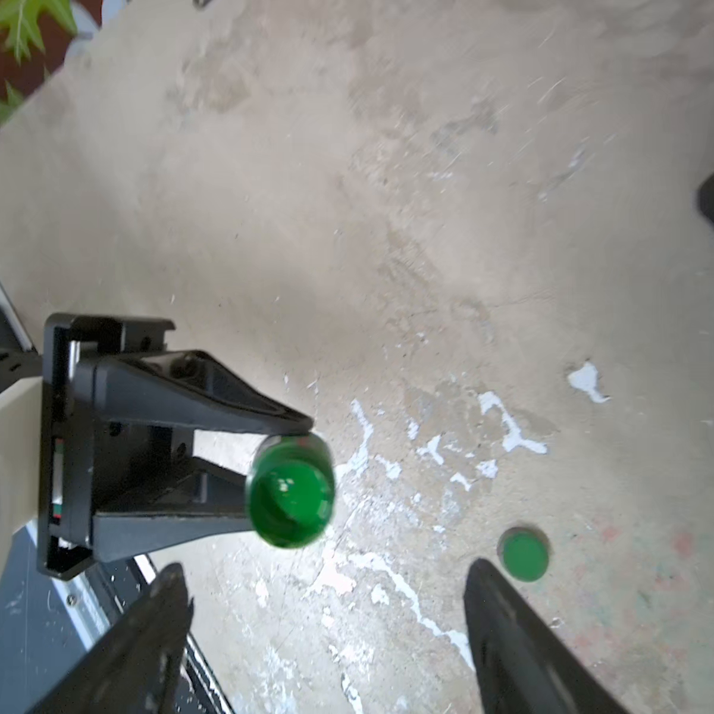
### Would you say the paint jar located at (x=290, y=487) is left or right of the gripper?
left

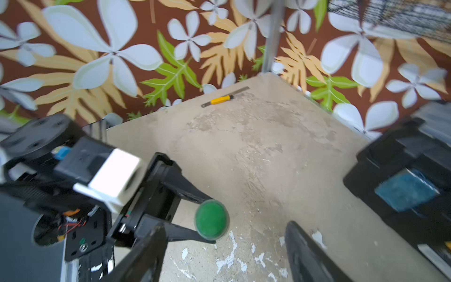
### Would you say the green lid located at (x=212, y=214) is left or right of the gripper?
left

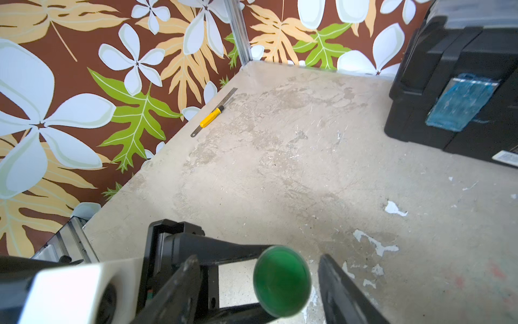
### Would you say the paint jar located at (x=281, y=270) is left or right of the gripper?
right

